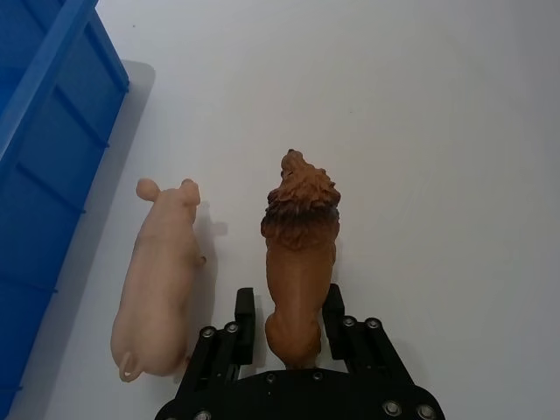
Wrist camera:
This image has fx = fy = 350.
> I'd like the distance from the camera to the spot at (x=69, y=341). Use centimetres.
17.7 cm
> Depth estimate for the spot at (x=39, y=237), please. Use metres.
0.171 m
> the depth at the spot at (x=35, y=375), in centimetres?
17.0 cm
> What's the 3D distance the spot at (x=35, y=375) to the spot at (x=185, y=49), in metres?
0.232 m
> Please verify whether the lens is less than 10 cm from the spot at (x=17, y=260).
no
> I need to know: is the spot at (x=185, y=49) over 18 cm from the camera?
yes
